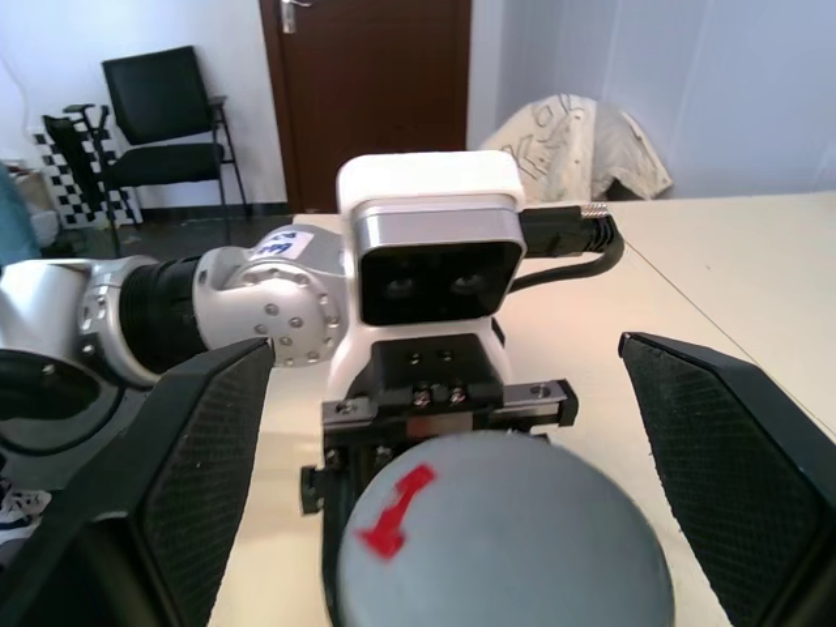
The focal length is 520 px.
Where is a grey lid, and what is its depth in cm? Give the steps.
Location: (520, 536)
Edge pixels: (346, 529), (651, 529)
Size in pixels = 651 − 346 = 305 px
Real size ≈ 5.2 cm
Distance = focal length × real size / size in pixels = 520 × 5.2 / 305 = 8.9 cm
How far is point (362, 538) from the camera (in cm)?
8.4
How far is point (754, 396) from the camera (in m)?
0.069
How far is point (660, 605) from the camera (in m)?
0.078
